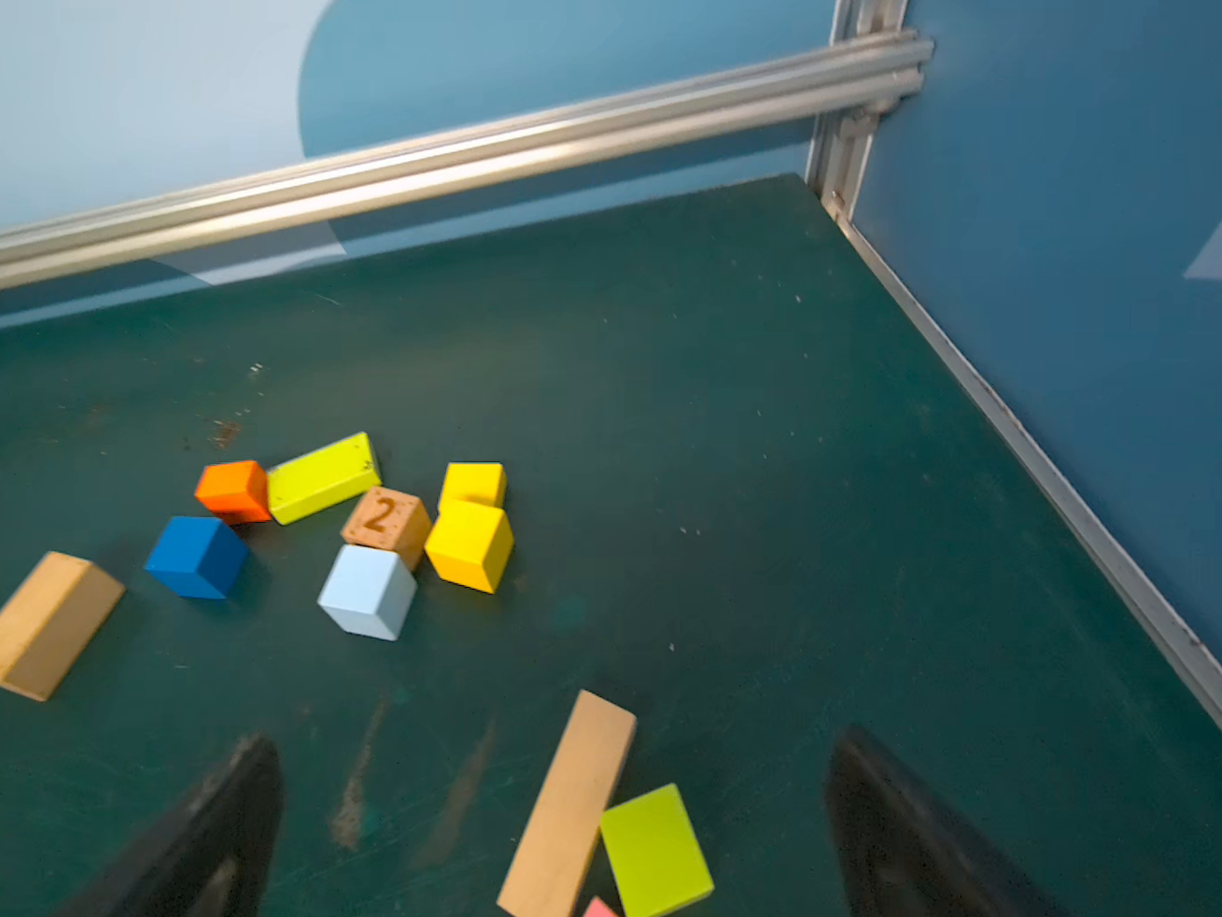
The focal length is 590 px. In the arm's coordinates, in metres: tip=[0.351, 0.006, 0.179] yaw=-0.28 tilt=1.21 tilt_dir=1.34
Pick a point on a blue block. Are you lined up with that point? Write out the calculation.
Blue block: pixel (196, 559)
Spot straight below the gripper: (598, 909)
Error right in the image ~ -0.193 m
Error up in the image ~ 0.133 m
Image right, in the arm's axes = (cos(yaw), sin(yaw)) = (cos(-0.28), sin(-0.28)) = (0.961, -0.276)
Image up, in the arm's axes = (-sin(yaw), cos(yaw)) = (0.276, 0.961)
Move = error right * image right + error up * image up = -0.193 * (0.961, -0.276) + 0.133 * (0.276, 0.961) = (-0.149, 0.181) m
Goal = tip + move = (0.351, 0.006) + (-0.149, 0.181) = (0.202, 0.187) m
Length of the move = sqrt((-0.149)**2 + 0.181**2) = 0.234 m
Lined up (within 0.02 m)? 0.234 >= 0.02, so no
